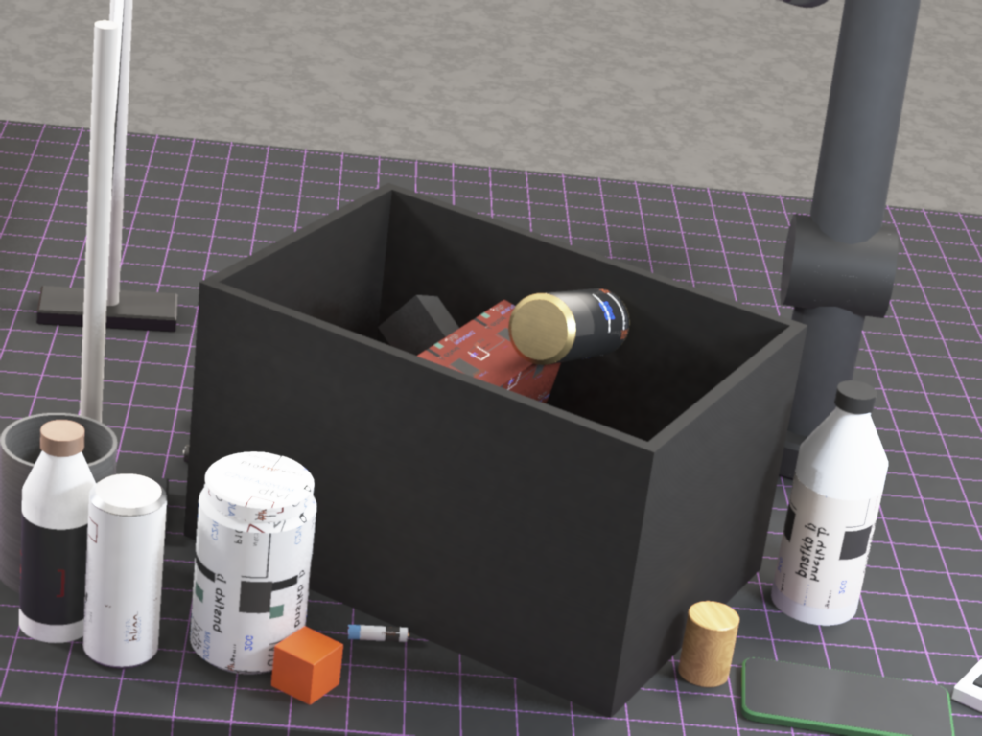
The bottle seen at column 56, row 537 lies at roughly 1.68 meters from the camera.
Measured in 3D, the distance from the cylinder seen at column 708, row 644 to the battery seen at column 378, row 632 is 0.24 meters.
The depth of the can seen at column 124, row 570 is 1.66 meters.
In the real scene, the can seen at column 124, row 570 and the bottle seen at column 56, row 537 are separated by 0.06 meters, point to point.
